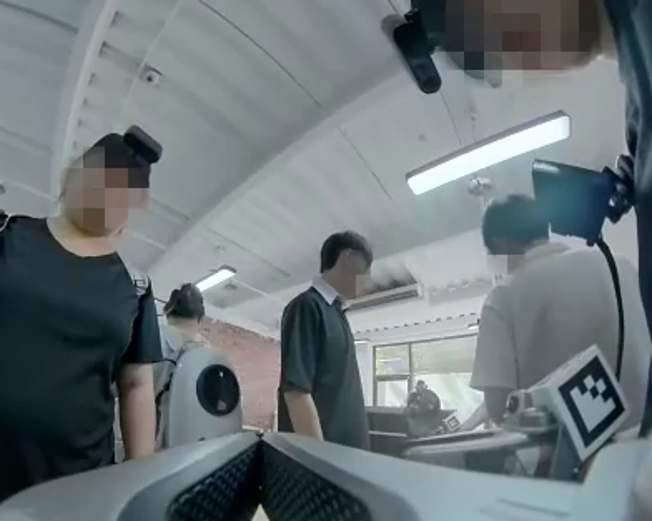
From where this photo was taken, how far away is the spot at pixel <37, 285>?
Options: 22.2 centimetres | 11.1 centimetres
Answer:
22.2 centimetres
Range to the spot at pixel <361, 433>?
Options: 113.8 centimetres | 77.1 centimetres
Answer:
77.1 centimetres
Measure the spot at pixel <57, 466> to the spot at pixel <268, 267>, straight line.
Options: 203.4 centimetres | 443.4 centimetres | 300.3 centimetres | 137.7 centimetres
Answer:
300.3 centimetres
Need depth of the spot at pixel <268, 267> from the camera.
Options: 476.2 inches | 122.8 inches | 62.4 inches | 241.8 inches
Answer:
122.8 inches
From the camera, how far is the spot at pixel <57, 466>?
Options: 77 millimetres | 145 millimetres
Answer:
145 millimetres
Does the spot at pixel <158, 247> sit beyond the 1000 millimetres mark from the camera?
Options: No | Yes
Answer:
Yes
